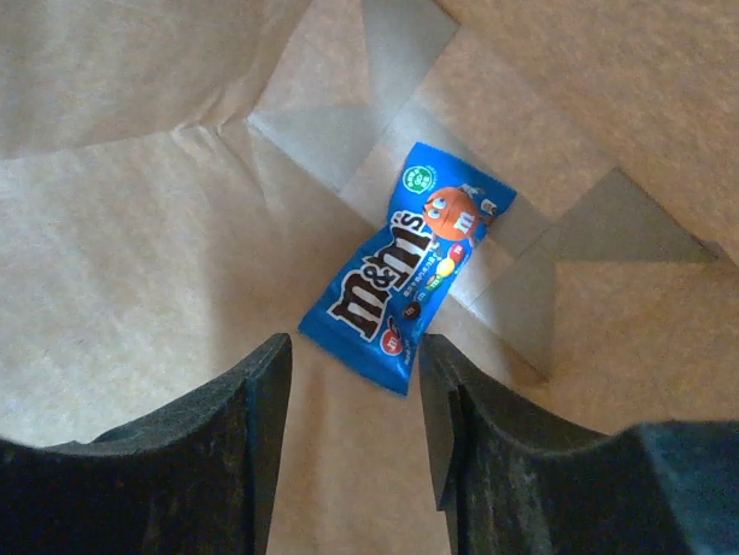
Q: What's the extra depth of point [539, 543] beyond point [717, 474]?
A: Approximately 2.5 cm
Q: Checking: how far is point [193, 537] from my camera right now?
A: Approximately 6.9 cm
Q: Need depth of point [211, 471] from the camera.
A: Approximately 7.5 cm
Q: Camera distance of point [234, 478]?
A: Approximately 8.7 cm
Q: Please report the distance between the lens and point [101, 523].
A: Approximately 5.0 cm
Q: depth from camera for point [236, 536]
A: Approximately 8.8 cm
